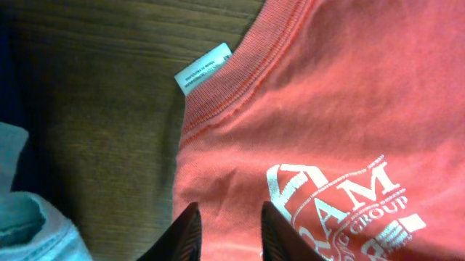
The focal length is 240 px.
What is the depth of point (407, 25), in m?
0.120
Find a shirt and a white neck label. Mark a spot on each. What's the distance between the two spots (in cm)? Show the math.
Shirt: pixel (349, 94), depth: about 12.5 cm
White neck label: pixel (203, 69), depth: about 12.9 cm
Gap across the image: about 7.9 cm
Depth gap = 12.9 - 12.5 = 0.4 cm
Total distance = sqrt(gap across the image^2 + depth gap^2) = sqrt(7.9^2 + 0.4^2) = 7.9 cm
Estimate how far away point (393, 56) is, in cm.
12.2
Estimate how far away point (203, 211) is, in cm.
13.0
